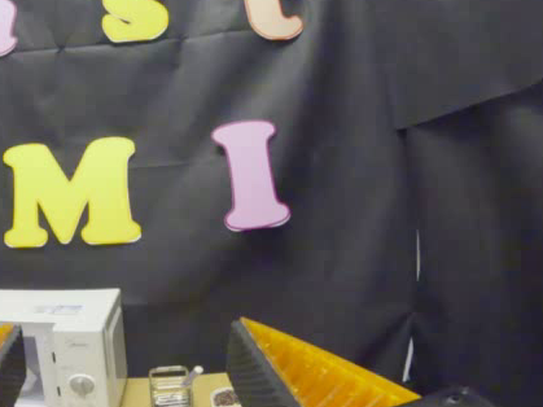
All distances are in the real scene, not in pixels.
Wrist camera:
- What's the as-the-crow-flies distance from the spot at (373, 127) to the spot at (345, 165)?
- Around 131 mm.
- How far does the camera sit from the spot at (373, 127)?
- The depth is 986 mm.
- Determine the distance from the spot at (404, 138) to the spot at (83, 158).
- Just about 784 mm.
